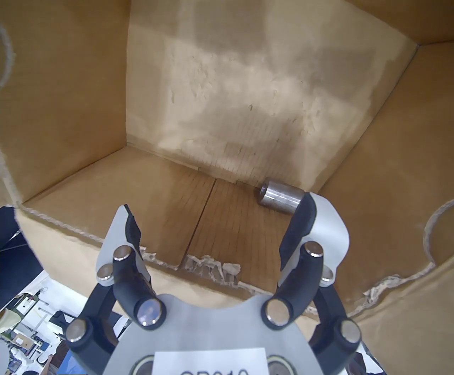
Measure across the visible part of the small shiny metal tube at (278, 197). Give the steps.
Actual size ≈ 3.7 cm
Endpoints: (275, 209), (284, 183)
Size in the image = √((284 - 275)² + (209 - 183)²) = 28 px
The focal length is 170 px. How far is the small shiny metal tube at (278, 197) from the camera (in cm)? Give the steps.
Depth = focal length × actual size / size in the image = 170 × 3.7 / 28 = 22.5 cm
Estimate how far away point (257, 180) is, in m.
0.255
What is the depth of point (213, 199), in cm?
22.6
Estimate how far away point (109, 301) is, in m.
0.081
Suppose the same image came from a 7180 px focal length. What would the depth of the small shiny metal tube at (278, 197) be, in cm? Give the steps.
Depth = focal length × actual size / size in the image = 7180 × 3.7 / 28 = 948.8 cm
